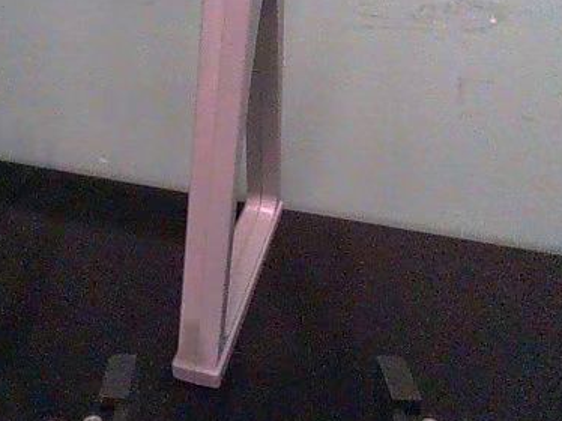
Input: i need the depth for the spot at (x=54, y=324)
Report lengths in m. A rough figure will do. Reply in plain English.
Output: The spot at (x=54, y=324) lies at roughly 0.33 m from the camera.
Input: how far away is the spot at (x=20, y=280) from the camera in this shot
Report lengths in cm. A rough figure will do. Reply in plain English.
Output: The z-distance from the camera to the spot at (x=20, y=280) is 36 cm.
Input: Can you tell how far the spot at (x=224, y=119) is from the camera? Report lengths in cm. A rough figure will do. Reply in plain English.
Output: The estimated depth of the spot at (x=224, y=119) from the camera is 26 cm.
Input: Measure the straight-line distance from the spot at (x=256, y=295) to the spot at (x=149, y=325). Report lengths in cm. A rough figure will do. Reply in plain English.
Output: The distance of the spot at (x=256, y=295) from the spot at (x=149, y=325) is about 7 cm.
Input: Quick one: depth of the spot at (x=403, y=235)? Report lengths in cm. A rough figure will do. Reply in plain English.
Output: The spot at (x=403, y=235) appears at a camera distance of 43 cm.
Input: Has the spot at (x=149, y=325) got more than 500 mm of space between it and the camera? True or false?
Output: False
